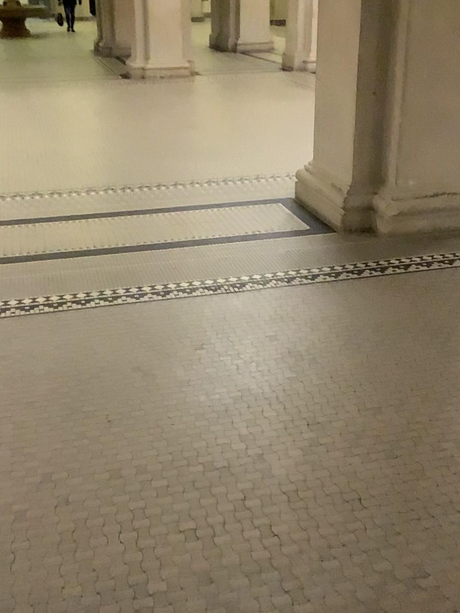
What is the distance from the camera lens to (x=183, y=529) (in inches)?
81.2

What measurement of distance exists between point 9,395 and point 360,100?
103 inches

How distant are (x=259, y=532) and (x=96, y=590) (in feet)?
1.44

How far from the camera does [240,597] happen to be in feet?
6.04

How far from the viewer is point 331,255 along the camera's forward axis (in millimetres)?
4030

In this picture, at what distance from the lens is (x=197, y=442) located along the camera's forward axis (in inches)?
95.8

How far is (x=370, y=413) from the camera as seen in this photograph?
2.58m

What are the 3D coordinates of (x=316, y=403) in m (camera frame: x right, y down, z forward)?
(0.29, 0.33, 2.65)

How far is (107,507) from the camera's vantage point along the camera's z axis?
7.03ft

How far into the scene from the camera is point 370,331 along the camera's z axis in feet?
10.4

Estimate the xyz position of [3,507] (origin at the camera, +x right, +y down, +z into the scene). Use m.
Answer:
(-0.62, 0.55, 2.14)

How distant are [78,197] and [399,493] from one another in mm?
3283

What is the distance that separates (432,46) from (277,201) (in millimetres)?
1365

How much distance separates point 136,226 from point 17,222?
71cm

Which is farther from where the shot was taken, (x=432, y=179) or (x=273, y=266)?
(x=432, y=179)

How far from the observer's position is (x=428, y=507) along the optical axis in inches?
84.4

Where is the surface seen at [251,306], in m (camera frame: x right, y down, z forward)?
(0.10, 0.00, 3.43)

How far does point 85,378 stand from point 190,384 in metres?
0.39

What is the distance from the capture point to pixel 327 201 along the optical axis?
14.8ft
